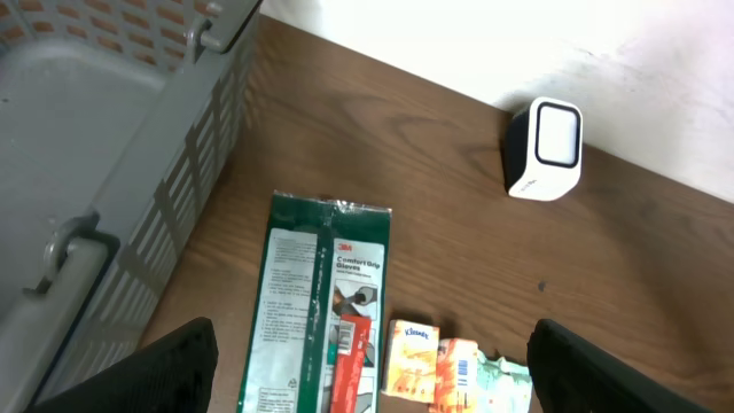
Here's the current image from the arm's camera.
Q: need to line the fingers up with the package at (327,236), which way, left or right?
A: left
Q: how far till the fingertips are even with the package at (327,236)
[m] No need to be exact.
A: 0.29
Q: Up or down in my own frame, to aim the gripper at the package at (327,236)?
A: down
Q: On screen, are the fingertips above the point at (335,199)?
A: no
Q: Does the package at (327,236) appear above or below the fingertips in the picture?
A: above
